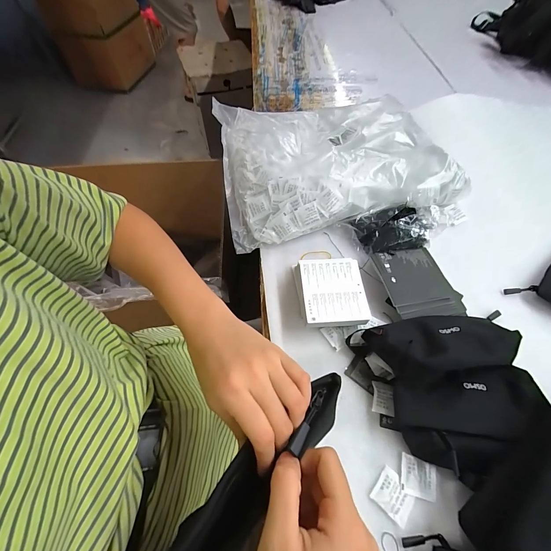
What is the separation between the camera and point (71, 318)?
0.822ft

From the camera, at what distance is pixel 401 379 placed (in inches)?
13.77

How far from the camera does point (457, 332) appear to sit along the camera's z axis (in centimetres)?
36.0

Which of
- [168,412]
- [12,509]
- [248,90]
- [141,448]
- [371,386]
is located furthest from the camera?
[248,90]

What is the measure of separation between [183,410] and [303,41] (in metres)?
1.355

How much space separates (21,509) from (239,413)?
0.470 ft

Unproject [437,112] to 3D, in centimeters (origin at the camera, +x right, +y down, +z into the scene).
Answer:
(44.7, -44.9, 75.9)

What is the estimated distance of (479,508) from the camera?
280 millimetres

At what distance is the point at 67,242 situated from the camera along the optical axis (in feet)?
0.850

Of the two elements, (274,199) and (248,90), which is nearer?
(274,199)

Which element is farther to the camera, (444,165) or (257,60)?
(257,60)

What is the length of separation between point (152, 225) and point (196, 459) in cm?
27.1

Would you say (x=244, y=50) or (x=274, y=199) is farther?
(x=244, y=50)

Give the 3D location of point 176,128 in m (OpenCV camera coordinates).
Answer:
(-0.736, -1.096, 2.048)

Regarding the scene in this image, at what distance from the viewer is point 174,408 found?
291 mm

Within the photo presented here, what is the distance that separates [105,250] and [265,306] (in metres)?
0.234

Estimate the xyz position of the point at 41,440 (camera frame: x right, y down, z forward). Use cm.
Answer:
(-15.7, 11.0, 18.4)

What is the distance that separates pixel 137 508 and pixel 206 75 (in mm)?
1841

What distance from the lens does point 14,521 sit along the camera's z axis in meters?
0.166

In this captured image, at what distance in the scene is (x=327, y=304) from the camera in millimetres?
398

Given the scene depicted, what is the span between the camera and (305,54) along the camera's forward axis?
102.2cm

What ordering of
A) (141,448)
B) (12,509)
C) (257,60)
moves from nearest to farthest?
1. (12,509)
2. (141,448)
3. (257,60)

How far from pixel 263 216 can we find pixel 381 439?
37.7cm
